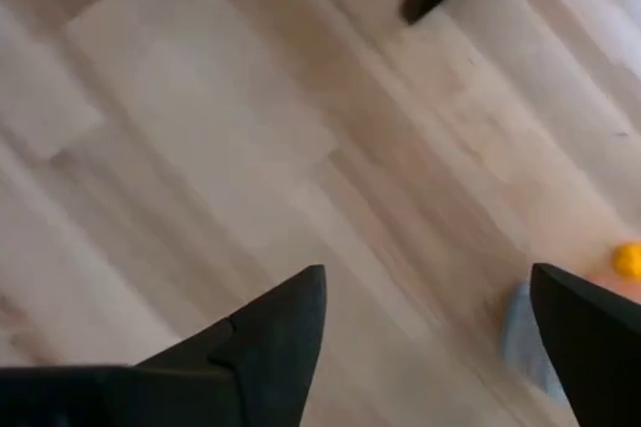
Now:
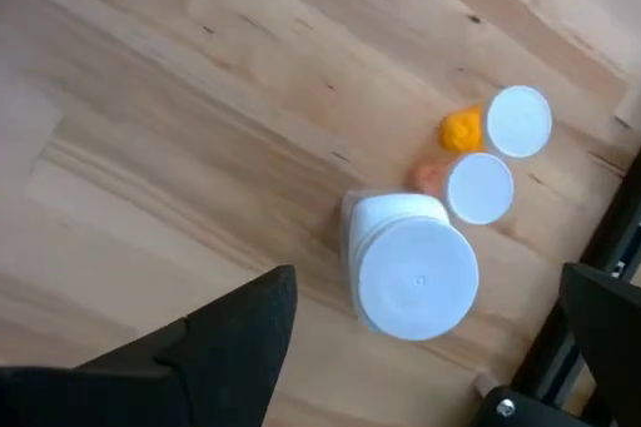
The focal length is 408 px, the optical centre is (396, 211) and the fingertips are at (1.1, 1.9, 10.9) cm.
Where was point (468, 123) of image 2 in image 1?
out of view
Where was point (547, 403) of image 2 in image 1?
out of view
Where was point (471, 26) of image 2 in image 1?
out of view
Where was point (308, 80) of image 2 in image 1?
[522, 178]
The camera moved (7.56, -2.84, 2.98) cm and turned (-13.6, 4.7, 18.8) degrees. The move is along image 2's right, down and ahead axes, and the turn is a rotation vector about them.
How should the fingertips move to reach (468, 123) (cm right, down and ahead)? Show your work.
Match in image 1: out of view, so can't triangulate
Estimated depth ≈ 19.4 cm
Right of the camera = (x − centre x) × depth ÷ focal length = (468 − 396) × 19.4 ÷ 408 = 3.4 cm
Down from the camera = (y − centre y) × depth ÷ focal length = (123 − 211) × 19.4 ÷ 408 = -4.2 cm
From the fingertips = (right, down, depth) − fingertips = (3.4, -4.2, 19.4) − (1.1, 1.9, 10.9) = (2.3, -6.1, 8.5) cm
Between the fingers? no
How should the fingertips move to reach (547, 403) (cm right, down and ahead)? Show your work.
Match in image 1: out of view, so can't triangulate
Estimated depth ≈ 21.9 cm
Right of the camera ≈ 8.2 cm
Down from the camera ≈ 10.5 cm
From the fingertips = (right, down, depth) − fingertips = (8.2, 10.5, 21.9) − (1.1, 1.9, 10.9) = (7.1, 8.6, 11.0) cm
Between the fingers? no
